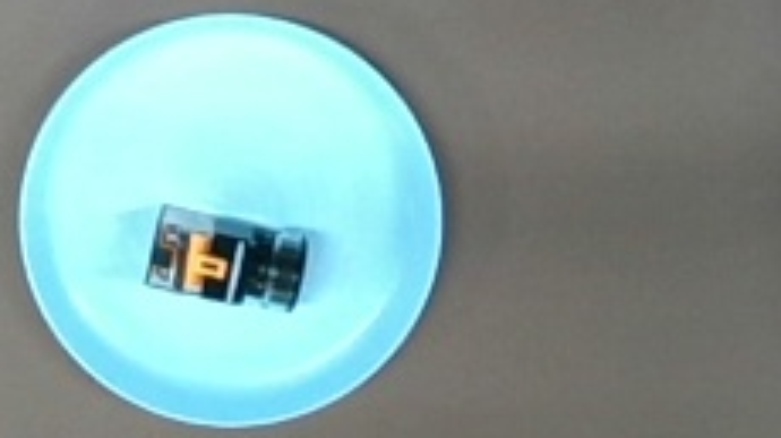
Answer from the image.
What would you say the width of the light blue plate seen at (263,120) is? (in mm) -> 185 mm wide.
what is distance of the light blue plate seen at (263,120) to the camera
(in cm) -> 58.8 cm from the camera.
